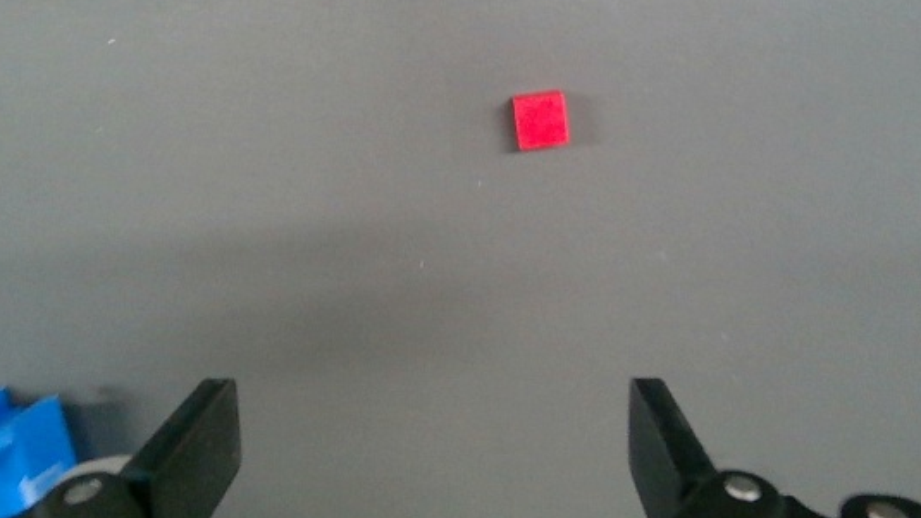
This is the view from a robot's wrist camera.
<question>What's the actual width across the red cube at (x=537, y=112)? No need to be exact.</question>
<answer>It's about 4 centimeters across.</answer>
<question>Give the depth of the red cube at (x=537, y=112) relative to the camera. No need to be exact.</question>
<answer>The depth is 49 centimeters.</answer>
